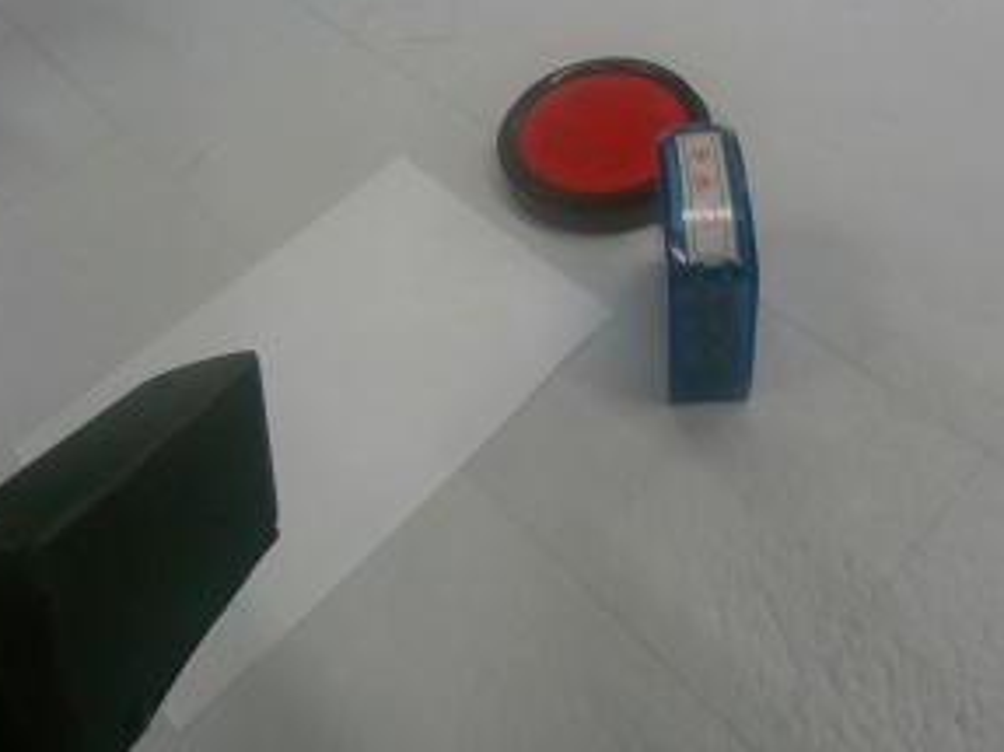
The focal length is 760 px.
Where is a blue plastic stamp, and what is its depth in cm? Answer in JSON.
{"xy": [704, 176], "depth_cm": 17.0}
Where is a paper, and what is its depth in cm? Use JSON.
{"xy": [411, 323], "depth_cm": 22.9}
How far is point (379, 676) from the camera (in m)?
0.176
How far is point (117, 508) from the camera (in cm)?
6.2
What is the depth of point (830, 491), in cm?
18.7
